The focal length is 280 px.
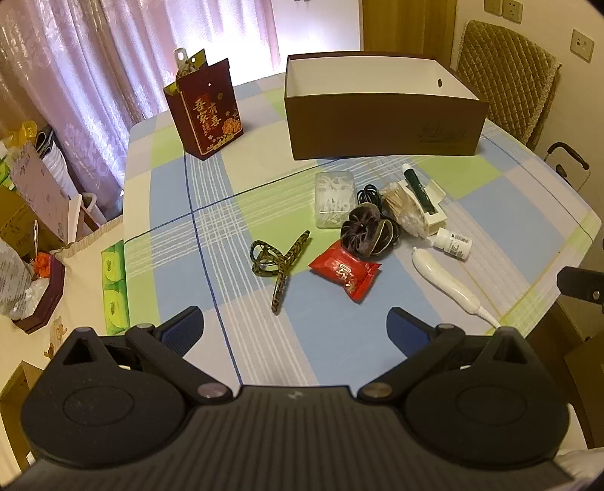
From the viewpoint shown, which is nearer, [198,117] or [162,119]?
[198,117]

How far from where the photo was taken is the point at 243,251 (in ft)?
1.19

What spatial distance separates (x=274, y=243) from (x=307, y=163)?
0.17 metres

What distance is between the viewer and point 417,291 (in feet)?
0.97

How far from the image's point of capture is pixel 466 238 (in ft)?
0.98

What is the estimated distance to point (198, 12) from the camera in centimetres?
103.5

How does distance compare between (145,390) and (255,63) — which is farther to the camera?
(255,63)

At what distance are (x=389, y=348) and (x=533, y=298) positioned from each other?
0.21m

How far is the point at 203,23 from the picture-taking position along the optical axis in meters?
1.10

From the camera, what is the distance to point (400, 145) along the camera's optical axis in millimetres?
429

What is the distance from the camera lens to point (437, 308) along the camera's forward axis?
0.917ft

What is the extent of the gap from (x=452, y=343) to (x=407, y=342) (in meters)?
0.04

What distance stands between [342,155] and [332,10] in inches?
30.46

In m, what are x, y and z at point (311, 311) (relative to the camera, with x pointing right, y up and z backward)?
(0.018, -0.077, -0.299)

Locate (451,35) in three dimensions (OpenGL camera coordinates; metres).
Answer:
(0.660, 0.868, -0.808)

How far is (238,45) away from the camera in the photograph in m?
1.28

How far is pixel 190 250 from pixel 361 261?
0.23m

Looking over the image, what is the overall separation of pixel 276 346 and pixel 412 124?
1.241ft

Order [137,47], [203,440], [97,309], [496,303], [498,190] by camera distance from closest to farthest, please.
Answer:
[203,440]
[496,303]
[498,190]
[97,309]
[137,47]

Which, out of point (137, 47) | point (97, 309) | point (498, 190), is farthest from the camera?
point (137, 47)

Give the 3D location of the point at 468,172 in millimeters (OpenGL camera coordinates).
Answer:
(296, 118, -406)

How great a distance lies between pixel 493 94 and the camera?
754 mm

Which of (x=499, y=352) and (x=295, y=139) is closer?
(x=499, y=352)
